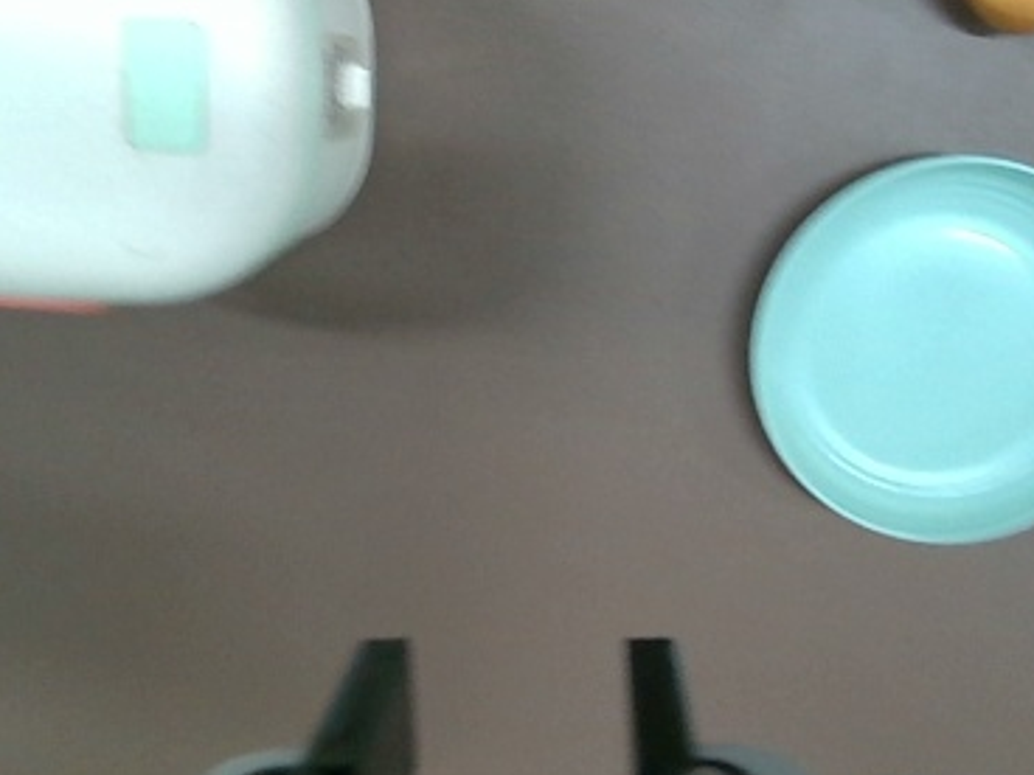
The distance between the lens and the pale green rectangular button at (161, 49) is 36.2 cm.
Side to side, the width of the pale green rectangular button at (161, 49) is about 2.8 cm.
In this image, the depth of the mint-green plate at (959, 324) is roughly 55.1 cm.
